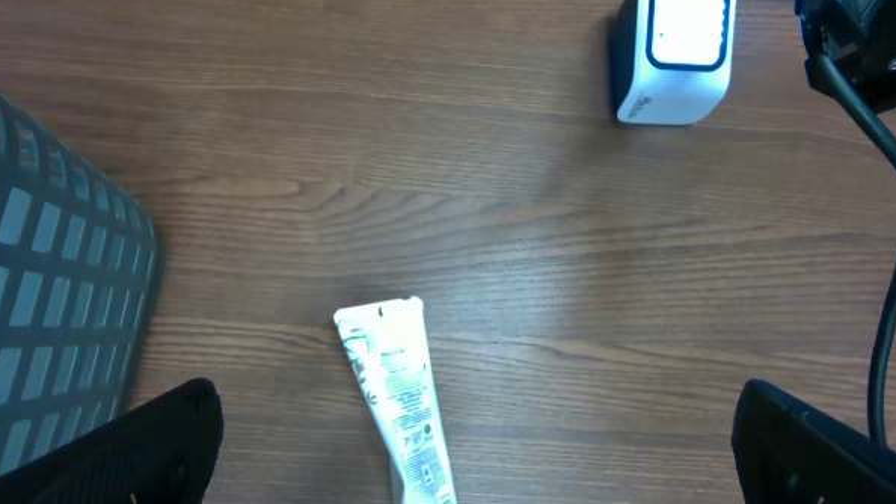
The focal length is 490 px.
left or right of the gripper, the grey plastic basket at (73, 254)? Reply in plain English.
The grey plastic basket is positioned to the gripper's left.
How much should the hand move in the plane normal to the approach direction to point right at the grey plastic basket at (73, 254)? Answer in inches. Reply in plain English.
In the end effector's frame, pointing the fingers straight at the grey plastic basket at (73, 254) calls for a shift of 8.6 in to the left and 2.2 in down.
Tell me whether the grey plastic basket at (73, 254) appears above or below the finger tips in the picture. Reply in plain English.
The grey plastic basket at (73, 254) appears above the finger tips in the picture.
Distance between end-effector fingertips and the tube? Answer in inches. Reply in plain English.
Distance from the fingertips to the tube: 11.8 in.
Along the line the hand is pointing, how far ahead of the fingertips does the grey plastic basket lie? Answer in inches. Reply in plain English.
Along where the gripper points, the separation between its tips and the grey plastic basket is 6.4 in.
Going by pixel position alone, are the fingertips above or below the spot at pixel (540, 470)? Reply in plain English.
In the image, the fingertips are above the spot at pixel (540, 470).
